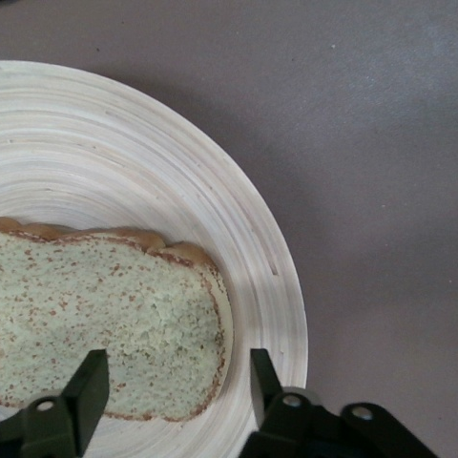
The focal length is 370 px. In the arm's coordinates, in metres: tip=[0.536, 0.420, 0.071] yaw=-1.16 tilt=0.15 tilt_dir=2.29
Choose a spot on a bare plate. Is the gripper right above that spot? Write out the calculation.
Bare plate: pixel (86, 143)
Going straight down, the gripper lands at: (190, 332)
Offset right in the picture ~ -0.056 m
Offset up in the picture ~ 0.100 m
Picture right, in the arm's axes = (cos(yaw), sin(yaw)) = (cos(-1.16), sin(-1.16)) = (0.399, -0.917)
Picture up, in the arm's axes = (-sin(yaw), cos(yaw)) = (0.917, 0.399)
Move = offset right * picture right + offset up * picture up = -0.056 * (0.399, -0.917) + 0.100 * (0.917, 0.399) = (0.069, 0.091) m
New position = tip + move = (0.536, 0.420) + (0.069, 0.091) = (0.605, 0.511) m
Distance to move = sqrt(0.069**2 + 0.091**2) = 0.114 m
Lined up (within 0.02 m)? 0.114 >= 0.02, so no
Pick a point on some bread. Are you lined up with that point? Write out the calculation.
Bread: pixel (95, 304)
Going straight down, the gripper lands at: (190, 332)
Offset right in the picture ~ -0.054 m
Offset up in the picture ~ 0.011 m
Picture right, in the arm's axes = (cos(yaw), sin(yaw)) = (cos(-1.16), sin(-1.16)) = (0.399, -0.917)
Picture up, in the arm's axes = (-sin(yaw), cos(yaw)) = (0.917, 0.399)
Move = offset right * picture right + offset up * picture up = -0.054 * (0.399, -0.917) + 0.011 * (0.917, 0.399) = (-0.011, 0.054) m
New position = tip + move = (0.536, 0.420) + (-0.011, 0.054) = (0.525, 0.474) m
Distance to move = sqrt((-0.011)**2 + 0.054**2) = 0.055 m
Lined up (within 0.02 m)? 0.055 >= 0.02, so no
